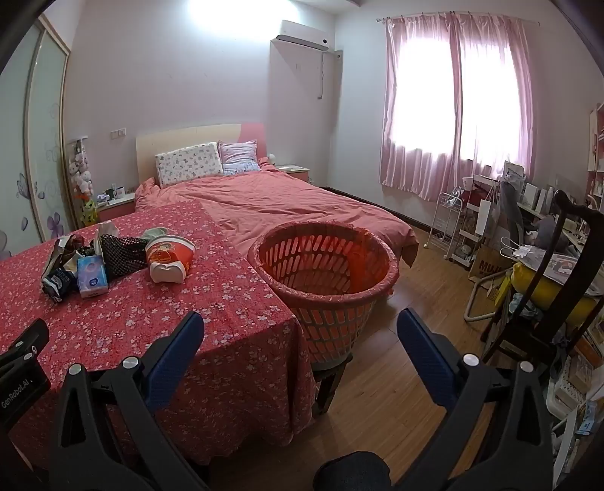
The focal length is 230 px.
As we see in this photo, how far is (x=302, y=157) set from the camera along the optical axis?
2.95m

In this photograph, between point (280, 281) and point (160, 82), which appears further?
point (160, 82)

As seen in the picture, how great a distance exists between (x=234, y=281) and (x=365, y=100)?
2996mm

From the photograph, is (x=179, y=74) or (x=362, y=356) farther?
(x=179, y=74)

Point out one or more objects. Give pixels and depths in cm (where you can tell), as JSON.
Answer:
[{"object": "orange slatted basket", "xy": [324, 264], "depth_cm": 55.7}, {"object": "dark wooden chair", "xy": [558, 286]}, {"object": "bed", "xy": [286, 204], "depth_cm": 141.9}]

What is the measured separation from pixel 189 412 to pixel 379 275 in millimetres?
400

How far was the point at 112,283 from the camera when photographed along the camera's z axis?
0.911 ft

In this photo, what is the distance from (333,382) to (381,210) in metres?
1.07

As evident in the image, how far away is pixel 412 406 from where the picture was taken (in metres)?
0.71

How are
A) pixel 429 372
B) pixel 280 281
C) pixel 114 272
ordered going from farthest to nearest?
pixel 280 281 → pixel 114 272 → pixel 429 372

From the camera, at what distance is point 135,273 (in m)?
0.31

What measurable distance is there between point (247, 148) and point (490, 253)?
8.239 ft

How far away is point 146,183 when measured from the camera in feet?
5.64

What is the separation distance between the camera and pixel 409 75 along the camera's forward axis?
181.3cm

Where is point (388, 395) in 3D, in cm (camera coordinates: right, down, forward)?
(35.7, 61.6, 77.6)

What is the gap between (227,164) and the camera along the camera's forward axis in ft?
7.10

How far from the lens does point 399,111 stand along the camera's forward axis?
2.10 metres

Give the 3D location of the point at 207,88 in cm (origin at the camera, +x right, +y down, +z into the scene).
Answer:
(-99.6, -166.3, 188.7)
